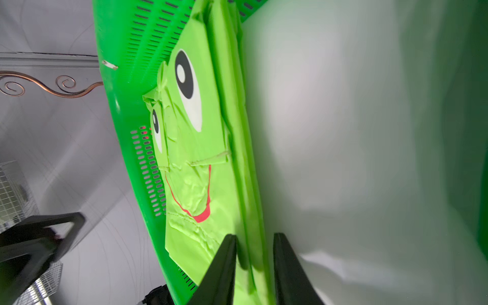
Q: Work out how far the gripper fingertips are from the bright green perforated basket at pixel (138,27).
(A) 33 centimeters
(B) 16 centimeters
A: (B)
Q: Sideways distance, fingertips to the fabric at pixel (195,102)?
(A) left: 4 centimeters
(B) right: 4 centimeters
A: (A)
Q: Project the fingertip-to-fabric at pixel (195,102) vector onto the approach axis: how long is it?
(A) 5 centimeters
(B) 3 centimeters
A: (A)
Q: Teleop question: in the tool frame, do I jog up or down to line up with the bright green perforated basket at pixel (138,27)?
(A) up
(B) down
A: (A)
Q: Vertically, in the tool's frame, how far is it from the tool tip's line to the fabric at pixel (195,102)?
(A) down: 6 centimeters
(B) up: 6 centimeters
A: (B)
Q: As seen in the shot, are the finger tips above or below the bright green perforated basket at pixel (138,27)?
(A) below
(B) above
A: (A)
